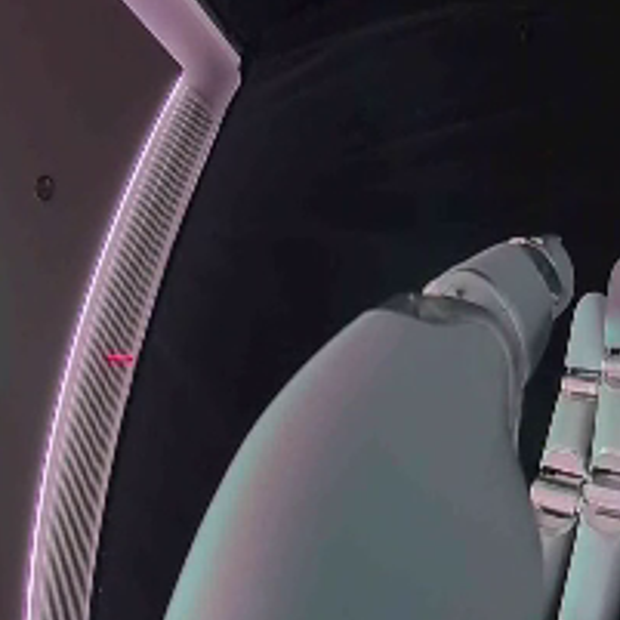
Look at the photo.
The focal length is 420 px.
**Question:** how much behind the surface at x=529, y=165 is the surface at x=189, y=316
[A] 1.30 metres [B] 0.60 metres
**Answer:** [B] 0.60 metres

**Question:** What's the 3D distance the surface at x=529, y=165 to the surface at x=189, y=316?
[A] 1.03 metres [B] 0.57 metres
**Answer:** [A] 1.03 metres

**Question:** Distance of the surface at x=152, y=479 from the lens?
[A] 1.25 metres [B] 2.43 metres [C] 4.71 metres [D] 9.13 metres
**Answer:** [A] 1.25 metres

**Question:** Estimate the camera's range to the surface at x=458, y=53.
[A] 0.17 metres [B] 0.31 metres [C] 0.97 metres [D] 0.55 metres
**Answer:** [C] 0.97 metres

